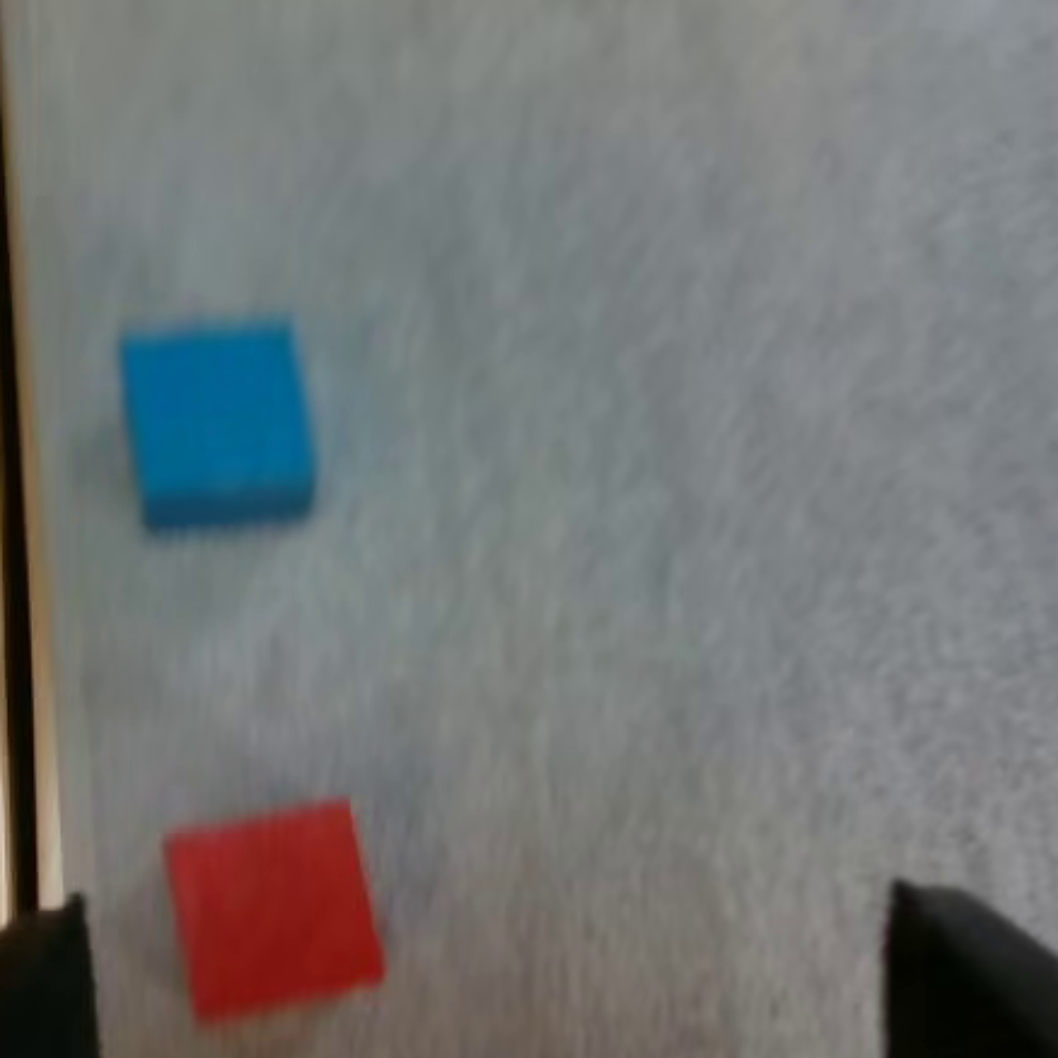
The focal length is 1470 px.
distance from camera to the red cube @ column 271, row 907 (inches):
11.8
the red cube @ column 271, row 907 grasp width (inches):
1.6
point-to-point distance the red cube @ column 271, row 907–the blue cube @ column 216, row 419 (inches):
4.2
